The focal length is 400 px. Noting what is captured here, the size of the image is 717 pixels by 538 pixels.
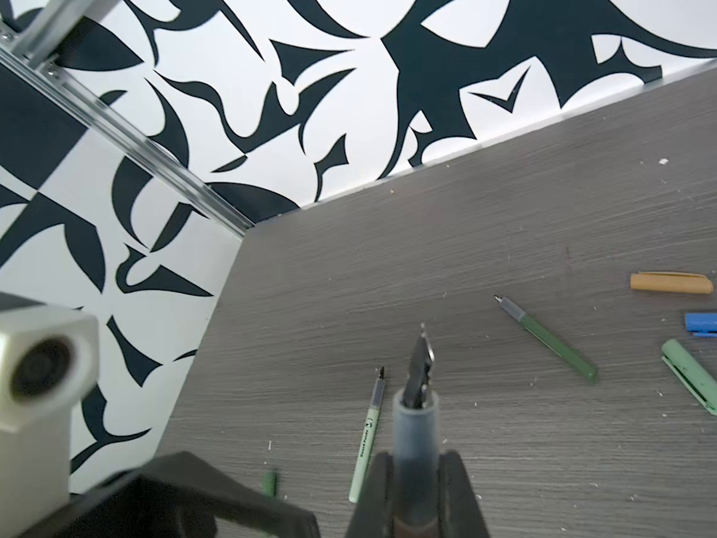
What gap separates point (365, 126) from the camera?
2.016 feet

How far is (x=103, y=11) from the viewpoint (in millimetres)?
568

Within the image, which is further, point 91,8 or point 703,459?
point 91,8

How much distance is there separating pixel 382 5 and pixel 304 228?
367mm

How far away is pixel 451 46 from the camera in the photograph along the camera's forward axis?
47.8 cm

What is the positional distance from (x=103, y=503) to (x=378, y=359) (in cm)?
32.1

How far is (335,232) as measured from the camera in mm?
659

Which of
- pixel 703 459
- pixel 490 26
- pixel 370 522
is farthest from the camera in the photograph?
pixel 490 26

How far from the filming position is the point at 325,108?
1.993 feet

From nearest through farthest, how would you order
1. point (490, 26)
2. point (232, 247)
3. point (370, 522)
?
point (370, 522) < point (490, 26) < point (232, 247)

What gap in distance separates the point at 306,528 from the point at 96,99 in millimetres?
764

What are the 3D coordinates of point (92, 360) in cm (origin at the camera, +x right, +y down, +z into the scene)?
(-9.8, 3.2, 17.0)

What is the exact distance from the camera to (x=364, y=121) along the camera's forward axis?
0.61 meters

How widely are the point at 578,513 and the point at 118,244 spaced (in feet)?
2.42

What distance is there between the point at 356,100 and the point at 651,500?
54.1 cm

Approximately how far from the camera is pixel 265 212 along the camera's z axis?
2.795ft

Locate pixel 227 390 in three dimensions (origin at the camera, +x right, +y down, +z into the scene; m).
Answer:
(-0.183, 0.162, 0.626)

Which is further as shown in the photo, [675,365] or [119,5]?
[119,5]

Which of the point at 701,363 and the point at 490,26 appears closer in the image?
the point at 701,363

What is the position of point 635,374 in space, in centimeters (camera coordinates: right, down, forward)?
(22.3, 8.0, 29.7)

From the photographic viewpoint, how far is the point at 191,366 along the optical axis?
2.357ft

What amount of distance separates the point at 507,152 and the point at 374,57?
0.21 metres

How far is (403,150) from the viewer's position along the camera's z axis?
631mm
